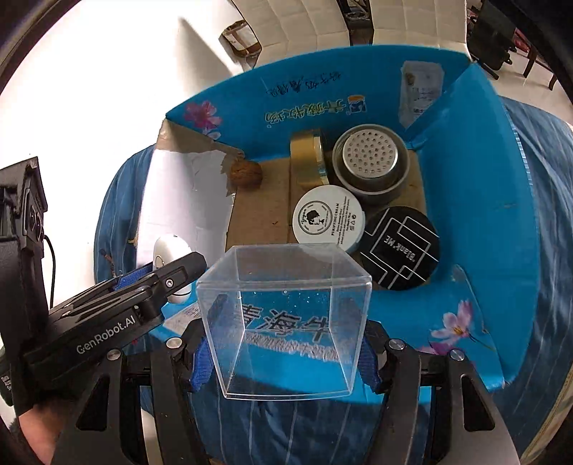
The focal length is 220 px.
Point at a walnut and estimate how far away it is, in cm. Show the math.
Pixel: (245, 172)
Opposite edges: (245, 158), (246, 190)
Apparent size = sqrt((246 - 245)^2 + (190 - 158)^2) = 32 px
Physical size ≈ 3.9 cm
Depth = focal length * physical size / apparent size = 220 * 3.9 / 32 = 26.8 cm
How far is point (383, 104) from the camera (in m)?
0.164
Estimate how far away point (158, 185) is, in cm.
21.7
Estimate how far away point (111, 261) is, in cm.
40.4
